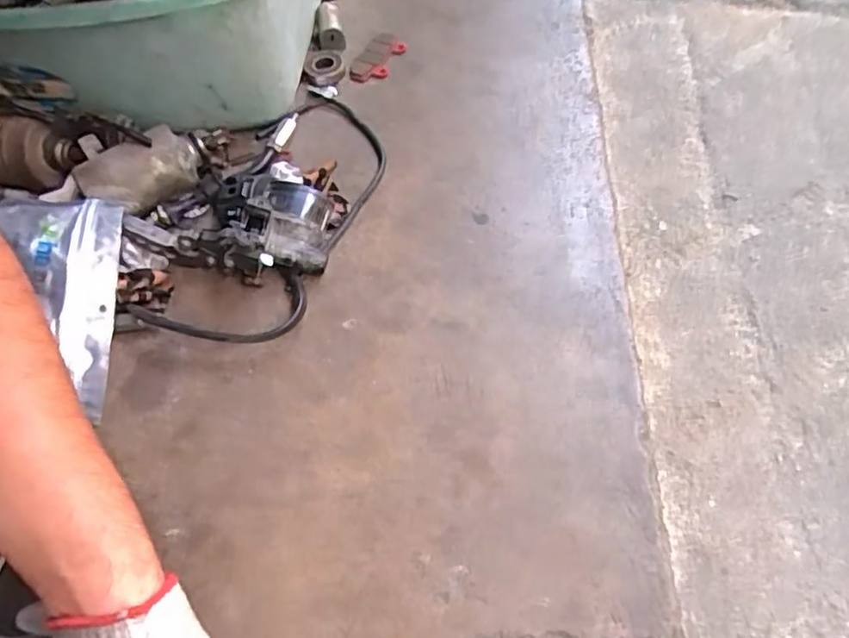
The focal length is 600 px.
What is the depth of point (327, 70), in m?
0.615
